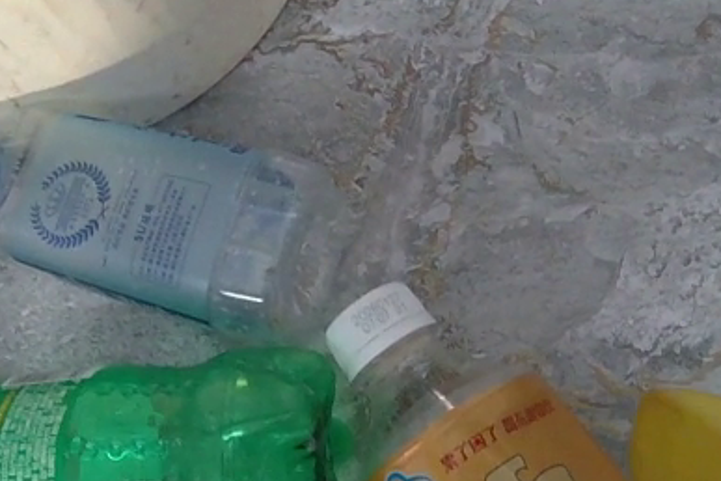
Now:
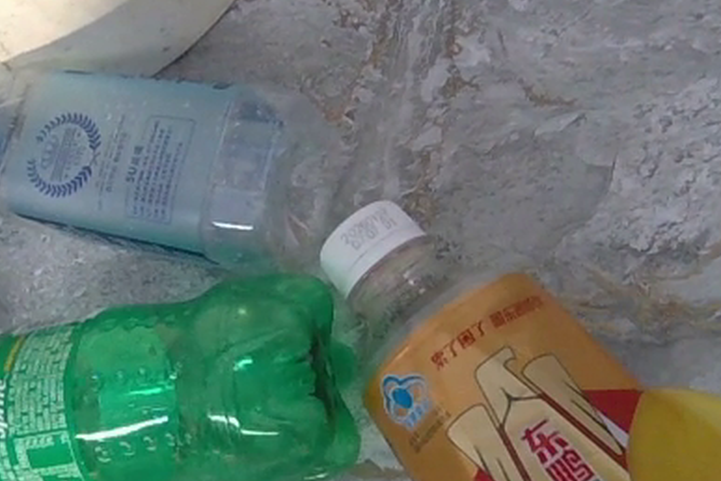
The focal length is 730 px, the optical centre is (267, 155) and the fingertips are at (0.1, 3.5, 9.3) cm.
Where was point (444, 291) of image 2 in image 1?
[456, 389]
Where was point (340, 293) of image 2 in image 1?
[343, 373]
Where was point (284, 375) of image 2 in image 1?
[285, 460]
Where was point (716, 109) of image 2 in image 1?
out of view
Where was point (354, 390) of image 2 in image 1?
[349, 470]
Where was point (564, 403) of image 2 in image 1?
out of view
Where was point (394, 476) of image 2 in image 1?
out of view
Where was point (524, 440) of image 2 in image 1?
out of view
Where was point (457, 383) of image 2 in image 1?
out of view
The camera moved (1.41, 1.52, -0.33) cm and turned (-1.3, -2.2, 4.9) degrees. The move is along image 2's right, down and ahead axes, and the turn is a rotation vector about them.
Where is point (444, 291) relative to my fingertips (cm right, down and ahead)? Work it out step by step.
Match in image 1: (456, 389)
Lens distortion: small
With the camera's turn undone = (456, 389) rotated by (1.3, 2.2, -4.9) degrees = (504, 355)
Shift in y = 355 - 291 = 64 px
Pixels from centre = 355 - 155 = 200 px
Depth = (focal length · move down - pixels from centre · move ahead) / shift = (730 · 1.52 - 200 · (-0.33)) / 64 = (1109.6 - (-66)) / 64 = 1175.6 / 64 = 18.4 cm
Right of the camera = (x - centre x) · depth / focal length = (444 - 267) · 18.4 / 730 = 4.5 cm
Down from the camera = (y - centre y) · depth / focal length = (291 - 155) · 18.4 / 730 = 3.4 cm
Offset = (right, down, depth) - fingertips = (4.5, 3.4, 18.4) - (0.1, 3.5, 9.3) = (4.4, -0.1, 9.1) cm
Between the fingers? no
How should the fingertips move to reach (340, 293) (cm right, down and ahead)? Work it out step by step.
Match in image 1: (343, 373)
Lens distortion: small
With the camera's turn undone = (343, 373) rotated by (1.3, 2.2, -4.9) degrees = (389, 348)
Shift in y = 348 - 293 = 55 px
Pixels from centre = 348 - 155 = 193 px
Depth = (focal length · move down - pixels from centre · move ahead) / shift = (730 · 1.52 - 193 · (-0.33)) / 55 = (1109.6 - (-63.69)) / 55 = 1173.29 / 55 = 21.3 cm
Right of the camera = (x - centre x) · depth / focal length = (340 - 267) · 21.3 / 730 = 2.1 cm
Down from the camera = (y - centre y) · depth / focal length = (293 - 155) · 21.3 / 730 = 4.0 cm
Offset = (right, down, depth) - fingertips = (2.1, 4.0, 21.3) - (0.1, 3.5, 9.3) = (2.0, 0.5, 12.0) cm
Between the fingers? no
